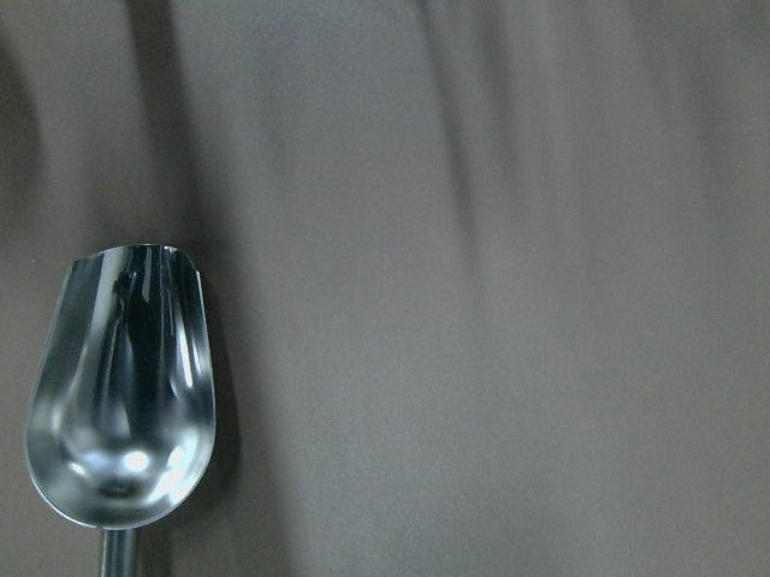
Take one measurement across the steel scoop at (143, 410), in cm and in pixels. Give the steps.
Physical size ~ 9.5 cm
Opposite edges: (29, 410), (215, 410)
Size in the image = 215 - 29 = 186 px
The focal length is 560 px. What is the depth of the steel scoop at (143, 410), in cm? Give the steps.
Distance = focal length * physical size / size in the image = 560 * 9.5 / 186 = 28.6 cm
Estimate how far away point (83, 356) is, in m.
0.294
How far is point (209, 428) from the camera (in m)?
0.300
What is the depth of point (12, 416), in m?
0.324
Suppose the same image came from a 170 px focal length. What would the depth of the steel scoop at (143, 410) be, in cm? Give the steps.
Distance = focal length * physical size / size in the image = 170 * 9.5 / 186 = 8.7 cm
